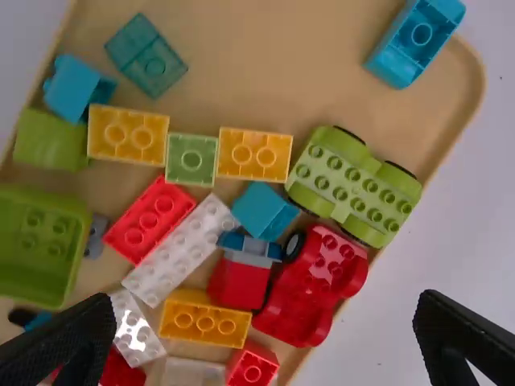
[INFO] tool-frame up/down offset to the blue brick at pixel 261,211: Down: 3.2 cm.
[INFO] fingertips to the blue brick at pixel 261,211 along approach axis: 12.0 cm.
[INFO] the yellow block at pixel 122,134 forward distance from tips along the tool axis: 12.2 cm.
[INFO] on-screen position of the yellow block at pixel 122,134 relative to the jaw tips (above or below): Above.
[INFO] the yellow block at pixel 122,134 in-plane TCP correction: Left: 8.9 cm, up: 2.1 cm.
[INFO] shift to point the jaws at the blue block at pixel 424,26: Right: 9.9 cm, up: 8.3 cm.
